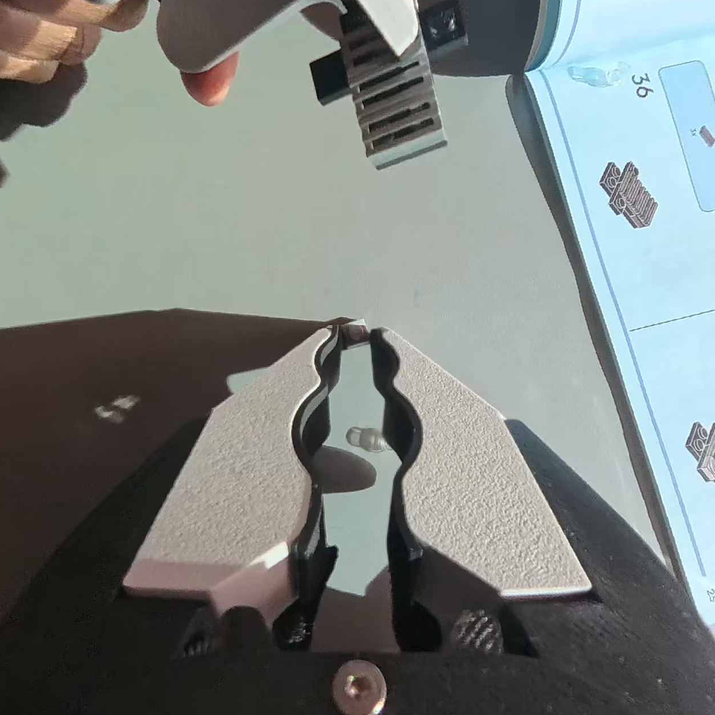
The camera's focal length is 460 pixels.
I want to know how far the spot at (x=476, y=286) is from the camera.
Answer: 16.0 centimetres
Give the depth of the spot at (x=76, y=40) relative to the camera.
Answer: 14.3 centimetres
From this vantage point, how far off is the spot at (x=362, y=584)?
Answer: 14.3 centimetres
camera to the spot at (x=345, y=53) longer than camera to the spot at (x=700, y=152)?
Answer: no
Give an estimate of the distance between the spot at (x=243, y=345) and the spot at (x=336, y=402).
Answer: 3.7 centimetres
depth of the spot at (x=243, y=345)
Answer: 15.5 centimetres
